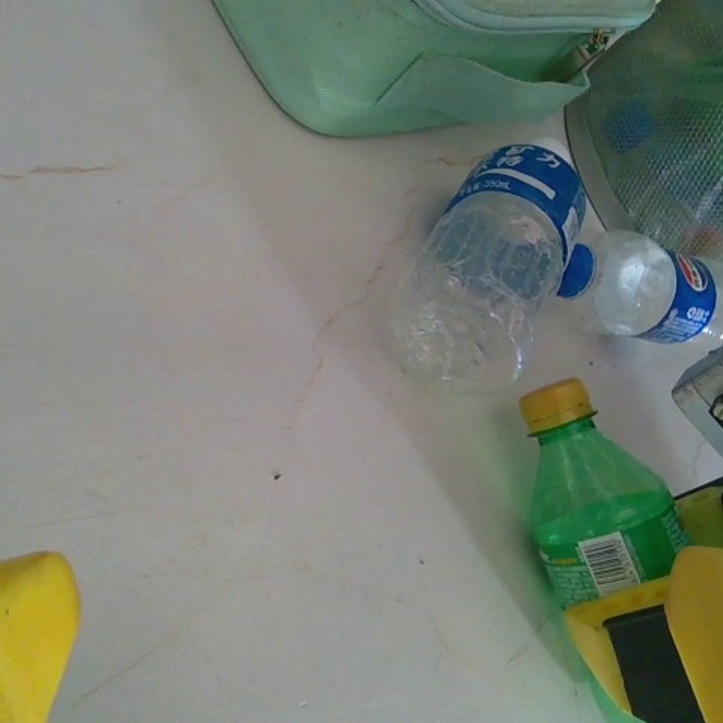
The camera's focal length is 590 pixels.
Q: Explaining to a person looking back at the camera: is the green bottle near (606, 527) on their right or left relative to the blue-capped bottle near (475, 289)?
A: Left
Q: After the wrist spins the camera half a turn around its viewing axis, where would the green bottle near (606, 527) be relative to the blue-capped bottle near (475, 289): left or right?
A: Left
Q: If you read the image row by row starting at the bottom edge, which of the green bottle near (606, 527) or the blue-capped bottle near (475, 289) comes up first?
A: The green bottle
